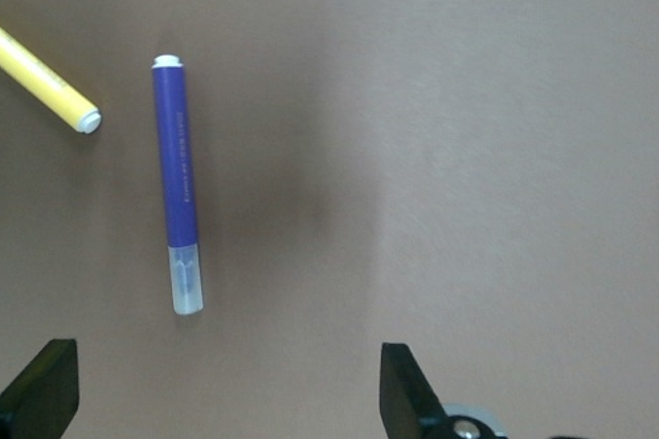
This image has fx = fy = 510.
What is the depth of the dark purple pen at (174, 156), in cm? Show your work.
Actual size ~ 13.3 cm
Edge pixels: (166, 56), (189, 314)
Size in the image = sqrt((189 - 166)**2 + (314 - 56)**2) = 259 px
Distance = focal length * actual size / size in the image = 510 * 13.3 / 259 = 26.2 cm
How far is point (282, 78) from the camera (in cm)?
25.5
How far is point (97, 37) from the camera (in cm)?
26.8
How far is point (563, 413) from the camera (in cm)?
24.8
